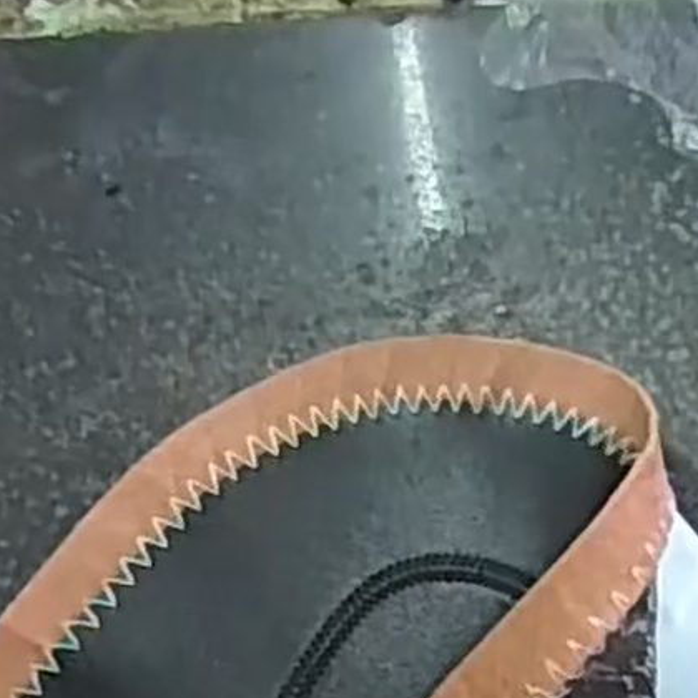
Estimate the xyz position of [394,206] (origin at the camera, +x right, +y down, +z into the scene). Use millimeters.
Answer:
(12, -38, 310)

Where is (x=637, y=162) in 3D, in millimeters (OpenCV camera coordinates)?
(77, -50, 315)

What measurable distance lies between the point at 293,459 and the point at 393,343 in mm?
36

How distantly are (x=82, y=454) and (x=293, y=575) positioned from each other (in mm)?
61

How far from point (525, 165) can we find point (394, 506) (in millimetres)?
103

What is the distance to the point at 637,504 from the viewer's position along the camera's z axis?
0.236m

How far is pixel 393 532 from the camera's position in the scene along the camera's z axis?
0.270 m

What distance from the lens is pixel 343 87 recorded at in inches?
12.72

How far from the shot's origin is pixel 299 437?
0.904 ft

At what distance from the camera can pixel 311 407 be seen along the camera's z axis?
0.277 m

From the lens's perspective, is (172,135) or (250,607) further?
(172,135)

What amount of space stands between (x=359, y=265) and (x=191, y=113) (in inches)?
2.55

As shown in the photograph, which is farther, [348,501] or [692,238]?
[692,238]

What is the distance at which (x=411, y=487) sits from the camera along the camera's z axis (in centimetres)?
27.3

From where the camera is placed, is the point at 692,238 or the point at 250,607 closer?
the point at 250,607

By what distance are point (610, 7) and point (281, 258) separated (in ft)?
0.372

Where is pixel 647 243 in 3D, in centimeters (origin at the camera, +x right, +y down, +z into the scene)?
(7.7, -2.7, 30.7)

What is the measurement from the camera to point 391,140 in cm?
31.7

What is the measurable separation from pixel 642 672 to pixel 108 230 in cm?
16.8

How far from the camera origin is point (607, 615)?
23.1 cm

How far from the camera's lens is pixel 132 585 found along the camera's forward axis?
0.263 m
